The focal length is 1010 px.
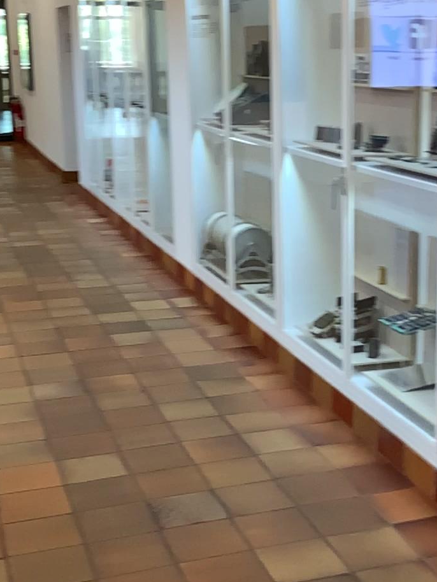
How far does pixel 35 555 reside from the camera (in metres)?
3.39

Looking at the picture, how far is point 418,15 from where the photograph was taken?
4.39 m

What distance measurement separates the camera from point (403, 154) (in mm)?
4396

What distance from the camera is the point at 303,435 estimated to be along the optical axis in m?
4.31

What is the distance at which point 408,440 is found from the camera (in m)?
3.91

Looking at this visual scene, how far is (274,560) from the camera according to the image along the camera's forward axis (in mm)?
3307

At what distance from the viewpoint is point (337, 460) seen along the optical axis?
13.3 feet
